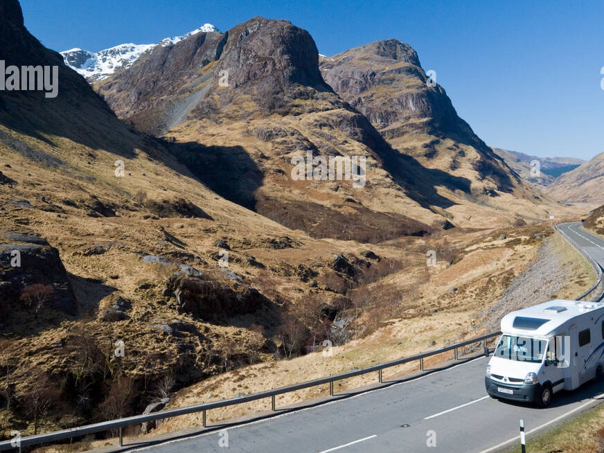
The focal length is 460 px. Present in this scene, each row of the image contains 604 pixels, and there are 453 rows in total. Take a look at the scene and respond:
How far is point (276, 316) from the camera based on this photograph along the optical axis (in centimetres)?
4177

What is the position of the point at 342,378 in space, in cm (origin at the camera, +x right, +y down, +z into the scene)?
(159, 582, 1796)

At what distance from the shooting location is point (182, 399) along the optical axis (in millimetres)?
26624

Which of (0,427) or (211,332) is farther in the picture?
(211,332)

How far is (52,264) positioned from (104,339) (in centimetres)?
779

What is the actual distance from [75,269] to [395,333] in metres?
25.7

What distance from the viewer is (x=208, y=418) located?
24.1 m

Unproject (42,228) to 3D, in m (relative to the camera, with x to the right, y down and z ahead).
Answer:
(-24.15, 0.15, 44.63)

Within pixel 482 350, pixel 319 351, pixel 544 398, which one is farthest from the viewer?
pixel 319 351

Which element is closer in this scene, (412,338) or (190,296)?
(412,338)

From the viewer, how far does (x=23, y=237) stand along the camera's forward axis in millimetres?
35164

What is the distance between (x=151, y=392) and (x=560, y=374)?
21.6 metres

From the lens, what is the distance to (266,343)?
35503 mm

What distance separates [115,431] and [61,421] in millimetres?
2505

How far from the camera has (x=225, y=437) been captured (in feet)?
45.2

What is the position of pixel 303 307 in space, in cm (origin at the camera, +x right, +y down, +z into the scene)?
(26, 794, 4576)

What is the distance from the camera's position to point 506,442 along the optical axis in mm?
12143

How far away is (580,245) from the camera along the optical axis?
161 feet

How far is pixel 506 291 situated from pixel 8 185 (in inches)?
2233

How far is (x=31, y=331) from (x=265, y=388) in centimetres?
1403

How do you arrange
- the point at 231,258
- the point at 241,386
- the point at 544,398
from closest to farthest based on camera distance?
the point at 544,398 → the point at 241,386 → the point at 231,258

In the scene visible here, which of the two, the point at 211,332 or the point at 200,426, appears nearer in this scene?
the point at 200,426

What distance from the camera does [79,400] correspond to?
81.8 ft
